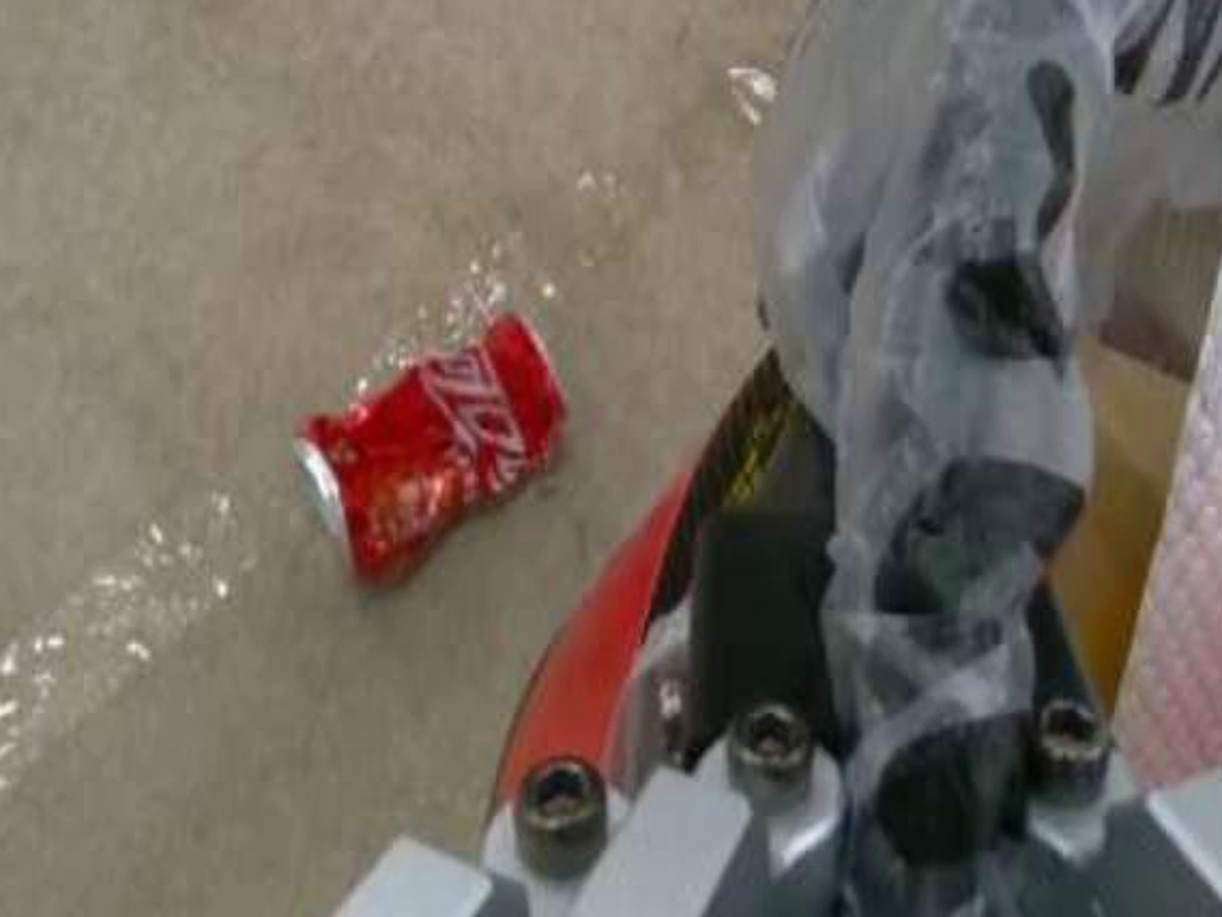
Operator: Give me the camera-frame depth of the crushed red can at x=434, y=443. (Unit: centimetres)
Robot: 51.2cm
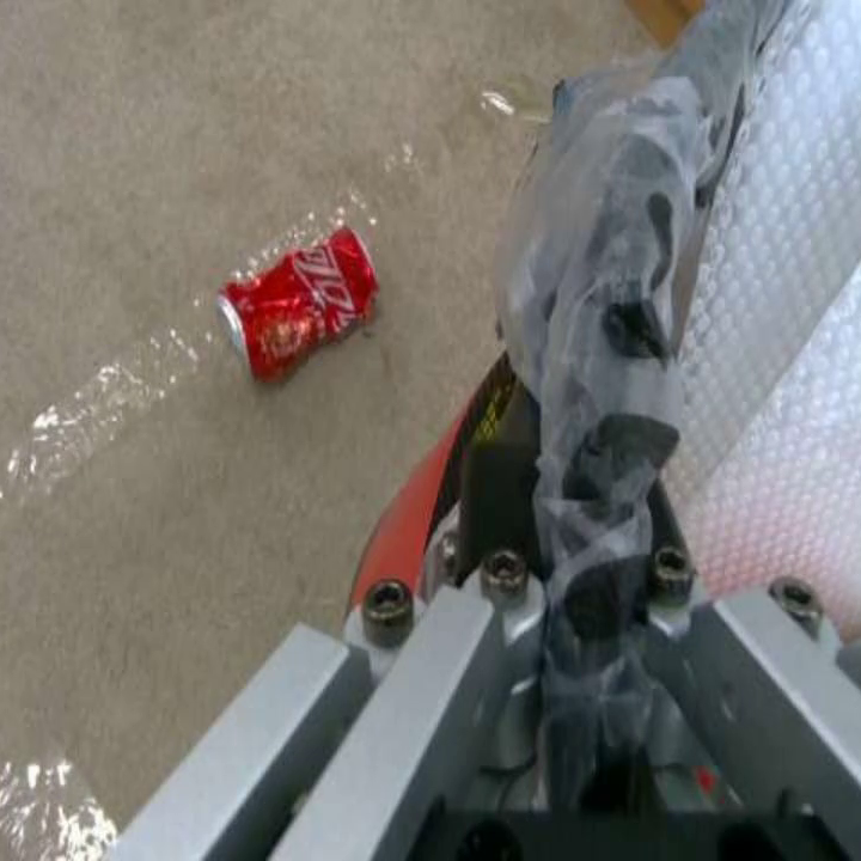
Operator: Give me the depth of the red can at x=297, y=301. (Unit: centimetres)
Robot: 48.1cm
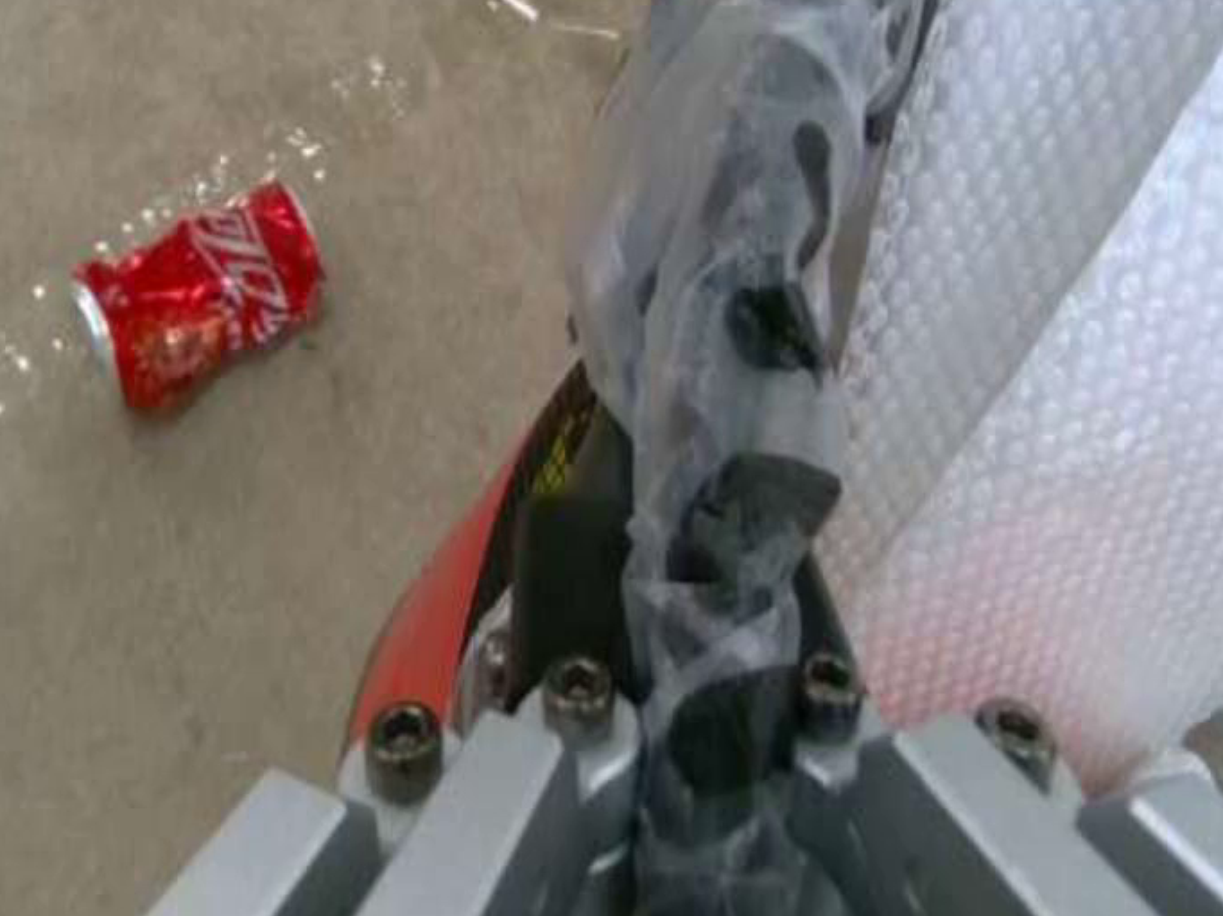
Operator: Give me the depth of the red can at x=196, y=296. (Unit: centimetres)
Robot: 47.0cm
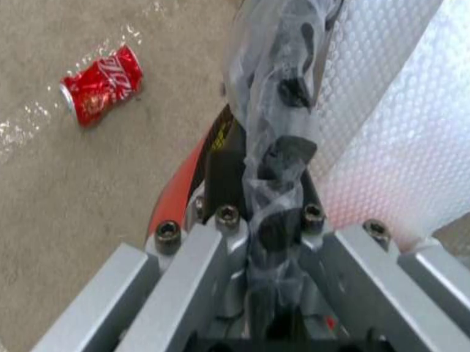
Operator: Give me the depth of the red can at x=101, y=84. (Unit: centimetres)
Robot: 48.7cm
